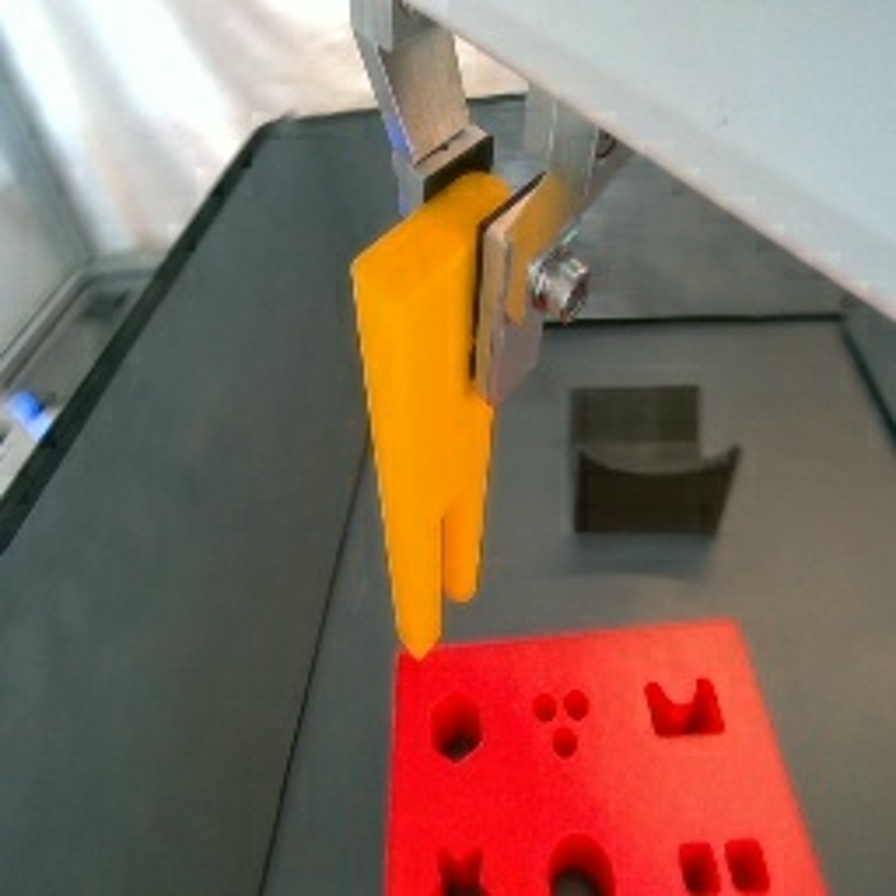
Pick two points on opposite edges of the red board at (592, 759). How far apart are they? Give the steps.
True size ≈ 22.7 cm
Edge pixels: (393, 759), (778, 759)
Size in the image = 778 − 393 = 385 px
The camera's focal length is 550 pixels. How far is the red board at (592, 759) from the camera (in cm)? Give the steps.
Distance = focal length × true size ÷ size in the image = 550 × 22.7 ÷ 385 = 32.4 cm
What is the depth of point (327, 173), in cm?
67.8
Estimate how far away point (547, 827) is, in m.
0.309
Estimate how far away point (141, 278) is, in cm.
90.7
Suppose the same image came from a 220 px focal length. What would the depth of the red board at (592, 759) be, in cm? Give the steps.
Distance = focal length × true size ÷ size in the image = 220 × 22.7 ÷ 385 = 13.0 cm
